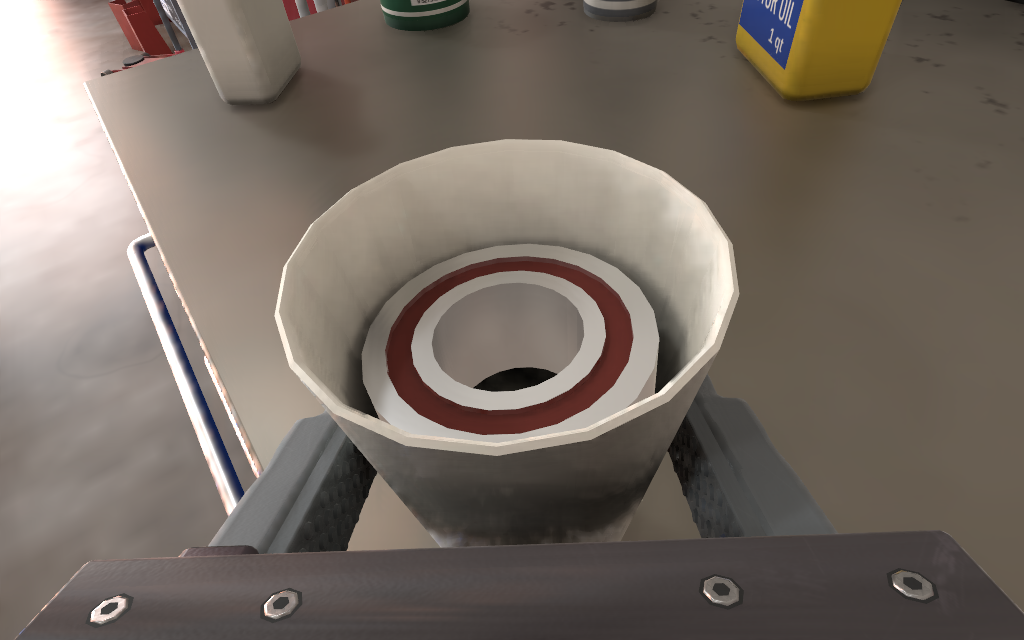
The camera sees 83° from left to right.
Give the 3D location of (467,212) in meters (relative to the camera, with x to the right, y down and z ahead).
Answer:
(-0.011, -0.027, 0.146)

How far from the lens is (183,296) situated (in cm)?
29.5

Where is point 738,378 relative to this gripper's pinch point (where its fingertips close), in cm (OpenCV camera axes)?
(8.9, 0.5, 7.3)

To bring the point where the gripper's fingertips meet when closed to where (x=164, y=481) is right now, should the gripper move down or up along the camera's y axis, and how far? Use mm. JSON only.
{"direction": "down", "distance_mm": 401}

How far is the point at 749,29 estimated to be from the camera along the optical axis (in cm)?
41.1

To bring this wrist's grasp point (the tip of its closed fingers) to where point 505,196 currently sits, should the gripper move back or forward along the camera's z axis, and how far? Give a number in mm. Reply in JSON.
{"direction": "back", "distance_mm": 18}

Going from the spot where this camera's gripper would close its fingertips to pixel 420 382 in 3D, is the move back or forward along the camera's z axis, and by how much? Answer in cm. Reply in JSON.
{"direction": "back", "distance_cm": 4.2}

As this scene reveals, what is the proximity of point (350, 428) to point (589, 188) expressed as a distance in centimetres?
8.0

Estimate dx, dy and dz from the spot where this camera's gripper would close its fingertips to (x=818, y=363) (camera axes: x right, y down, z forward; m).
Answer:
(0.123, -0.001, 0.075)

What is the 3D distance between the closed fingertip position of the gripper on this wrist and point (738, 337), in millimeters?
130

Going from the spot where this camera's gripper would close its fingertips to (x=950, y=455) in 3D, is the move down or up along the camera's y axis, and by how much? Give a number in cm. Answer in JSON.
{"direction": "down", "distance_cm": 3.0}

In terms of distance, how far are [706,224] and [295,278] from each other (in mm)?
79

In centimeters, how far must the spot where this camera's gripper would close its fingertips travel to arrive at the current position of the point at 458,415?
5.1

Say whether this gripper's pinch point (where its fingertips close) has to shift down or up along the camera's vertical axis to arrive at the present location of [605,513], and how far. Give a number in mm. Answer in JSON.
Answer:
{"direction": "down", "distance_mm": 20}

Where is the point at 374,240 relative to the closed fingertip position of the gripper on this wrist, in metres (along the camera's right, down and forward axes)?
(-0.034, -0.037, -0.028)

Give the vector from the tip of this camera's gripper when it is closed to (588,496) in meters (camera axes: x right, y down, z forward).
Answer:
(0.011, 0.012, -0.062)

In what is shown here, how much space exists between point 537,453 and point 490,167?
8.0 centimetres

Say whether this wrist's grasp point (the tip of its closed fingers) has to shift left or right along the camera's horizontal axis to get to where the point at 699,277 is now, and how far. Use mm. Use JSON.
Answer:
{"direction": "right", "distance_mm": 35}

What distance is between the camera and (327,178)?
14.22 inches

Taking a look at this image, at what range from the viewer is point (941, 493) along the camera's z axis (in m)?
0.20
